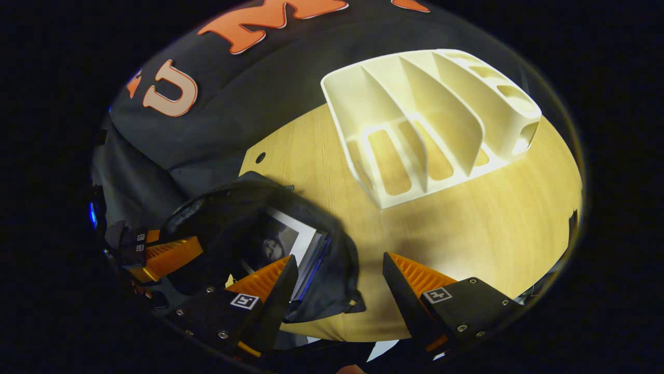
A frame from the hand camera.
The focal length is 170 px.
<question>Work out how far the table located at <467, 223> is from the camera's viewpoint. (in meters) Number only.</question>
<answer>0.187</answer>
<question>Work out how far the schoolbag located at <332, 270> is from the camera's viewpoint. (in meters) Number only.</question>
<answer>0.233</answer>
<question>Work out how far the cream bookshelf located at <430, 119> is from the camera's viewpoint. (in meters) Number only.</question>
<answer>0.267</answer>
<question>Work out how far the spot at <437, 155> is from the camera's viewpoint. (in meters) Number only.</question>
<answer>0.256</answer>
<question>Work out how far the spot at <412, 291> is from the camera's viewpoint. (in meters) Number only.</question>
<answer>0.078</answer>
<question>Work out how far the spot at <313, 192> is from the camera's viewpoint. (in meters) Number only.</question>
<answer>0.343</answer>
